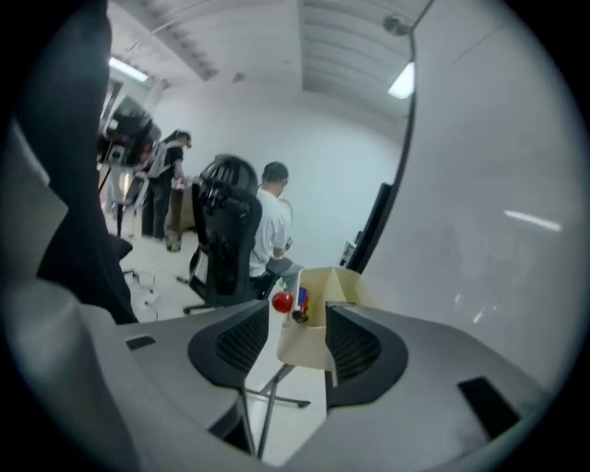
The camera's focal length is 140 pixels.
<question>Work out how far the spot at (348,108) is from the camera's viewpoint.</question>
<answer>1.75 m</answer>
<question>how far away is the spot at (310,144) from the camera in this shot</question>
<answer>1.91 m</answer>
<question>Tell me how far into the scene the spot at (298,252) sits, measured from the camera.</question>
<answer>2.22 m</answer>
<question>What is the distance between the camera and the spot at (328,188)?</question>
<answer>2.03 m</answer>
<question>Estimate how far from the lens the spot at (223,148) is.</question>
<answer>1.97 m</answer>
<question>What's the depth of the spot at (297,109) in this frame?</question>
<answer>1.80 m</answer>
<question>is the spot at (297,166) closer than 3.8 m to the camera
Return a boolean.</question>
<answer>true</answer>
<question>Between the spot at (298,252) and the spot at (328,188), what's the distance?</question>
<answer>1.10 m</answer>
